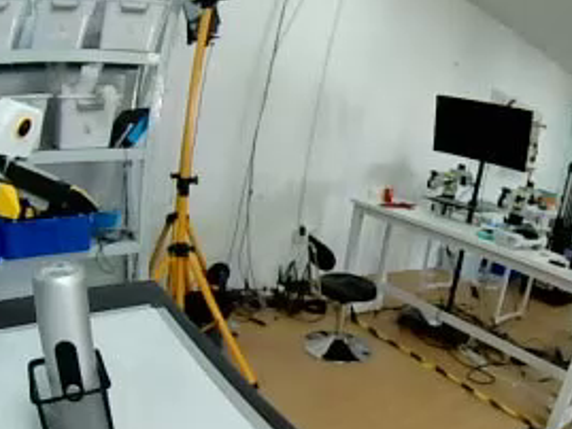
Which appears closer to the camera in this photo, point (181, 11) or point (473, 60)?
point (181, 11)

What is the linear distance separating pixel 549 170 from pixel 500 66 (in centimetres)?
179.2

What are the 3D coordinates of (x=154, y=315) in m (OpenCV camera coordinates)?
(-0.232, 0.158, 0.736)

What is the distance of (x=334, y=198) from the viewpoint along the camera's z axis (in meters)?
3.268

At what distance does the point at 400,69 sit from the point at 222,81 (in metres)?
1.493

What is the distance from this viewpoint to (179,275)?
2014 mm

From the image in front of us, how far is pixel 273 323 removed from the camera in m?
2.570

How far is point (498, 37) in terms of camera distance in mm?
3920

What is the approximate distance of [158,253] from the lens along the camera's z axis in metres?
2.363

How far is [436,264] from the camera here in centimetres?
399.5

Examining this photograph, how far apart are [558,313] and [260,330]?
2.573 meters

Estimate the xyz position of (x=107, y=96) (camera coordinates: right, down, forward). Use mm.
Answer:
(-803, -536, 1822)

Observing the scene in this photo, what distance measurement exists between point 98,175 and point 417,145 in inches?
98.41

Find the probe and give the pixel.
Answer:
(62, 315)

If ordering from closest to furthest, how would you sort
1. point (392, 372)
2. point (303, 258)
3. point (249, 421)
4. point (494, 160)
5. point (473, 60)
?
point (249, 421)
point (392, 372)
point (494, 160)
point (303, 258)
point (473, 60)

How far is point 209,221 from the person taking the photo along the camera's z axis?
274.9 centimetres

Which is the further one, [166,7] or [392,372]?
[392,372]

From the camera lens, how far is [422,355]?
2303 millimetres
